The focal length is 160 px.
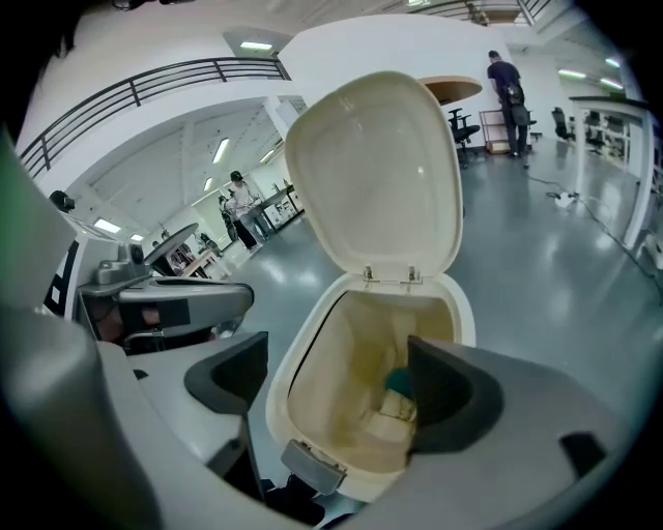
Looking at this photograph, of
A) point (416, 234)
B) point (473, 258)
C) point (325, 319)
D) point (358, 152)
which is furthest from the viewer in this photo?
point (473, 258)

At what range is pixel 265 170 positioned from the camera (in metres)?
6.20

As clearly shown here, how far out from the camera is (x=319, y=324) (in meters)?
0.22

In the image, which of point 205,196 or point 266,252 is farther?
point 205,196

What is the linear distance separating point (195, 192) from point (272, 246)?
561.1 cm

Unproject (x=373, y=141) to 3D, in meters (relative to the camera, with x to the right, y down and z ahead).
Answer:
(0.044, -0.127, 0.135)

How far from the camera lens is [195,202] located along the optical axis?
5.16 m

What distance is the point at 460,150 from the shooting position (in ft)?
5.51

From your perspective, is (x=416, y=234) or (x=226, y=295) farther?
(x=416, y=234)

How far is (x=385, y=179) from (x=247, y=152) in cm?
656.2

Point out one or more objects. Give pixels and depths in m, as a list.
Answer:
- open trash bin (463, 316): 0.137 m

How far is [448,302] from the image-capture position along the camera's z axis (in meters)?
0.16

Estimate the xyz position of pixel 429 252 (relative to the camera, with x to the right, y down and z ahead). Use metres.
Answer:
(0.125, -0.015, 0.179)

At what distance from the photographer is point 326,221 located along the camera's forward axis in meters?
0.23

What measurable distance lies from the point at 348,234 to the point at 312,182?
0.09 metres

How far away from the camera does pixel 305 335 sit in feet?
0.68

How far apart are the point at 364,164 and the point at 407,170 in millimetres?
48

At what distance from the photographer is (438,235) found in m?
0.16
